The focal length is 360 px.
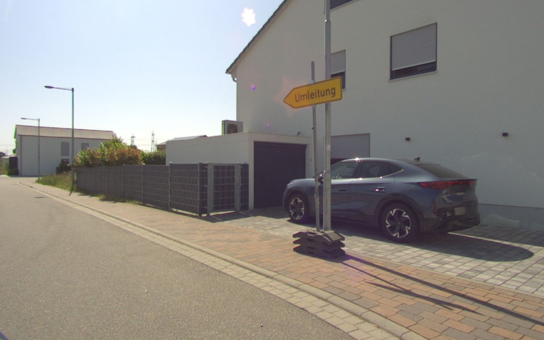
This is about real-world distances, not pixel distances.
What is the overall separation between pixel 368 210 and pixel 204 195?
488cm

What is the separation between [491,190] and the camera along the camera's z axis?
339 inches

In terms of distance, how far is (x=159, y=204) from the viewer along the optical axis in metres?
12.4

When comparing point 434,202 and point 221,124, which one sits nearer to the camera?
point 434,202

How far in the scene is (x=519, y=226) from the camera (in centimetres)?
818

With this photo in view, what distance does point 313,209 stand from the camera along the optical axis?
827 cm

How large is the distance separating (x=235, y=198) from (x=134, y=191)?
18.9 feet

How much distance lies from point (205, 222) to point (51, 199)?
41.3 feet

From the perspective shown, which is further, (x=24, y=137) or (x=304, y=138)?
(x=24, y=137)

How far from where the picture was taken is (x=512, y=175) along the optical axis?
8.29m

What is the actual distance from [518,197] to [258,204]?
7.10 meters

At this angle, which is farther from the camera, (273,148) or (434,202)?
(273,148)

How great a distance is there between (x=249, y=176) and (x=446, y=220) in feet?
20.4

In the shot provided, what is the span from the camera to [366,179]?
7141 millimetres

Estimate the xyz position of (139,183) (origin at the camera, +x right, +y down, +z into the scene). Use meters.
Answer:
(-5.07, 0.48, 13.77)

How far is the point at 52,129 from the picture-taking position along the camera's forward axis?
200 ft

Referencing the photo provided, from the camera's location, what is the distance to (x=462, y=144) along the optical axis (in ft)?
29.9

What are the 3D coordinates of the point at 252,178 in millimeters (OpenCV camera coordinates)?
(-590, 246, 11166)

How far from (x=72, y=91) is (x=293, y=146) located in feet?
58.8

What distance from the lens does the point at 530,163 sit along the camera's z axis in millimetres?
7994

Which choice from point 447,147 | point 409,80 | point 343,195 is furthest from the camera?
point 409,80

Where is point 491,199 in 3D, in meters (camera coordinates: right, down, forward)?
(5.39, 0.70, 8.60)

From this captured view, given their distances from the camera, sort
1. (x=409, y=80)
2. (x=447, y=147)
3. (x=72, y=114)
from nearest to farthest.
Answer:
(x=447, y=147) < (x=409, y=80) < (x=72, y=114)
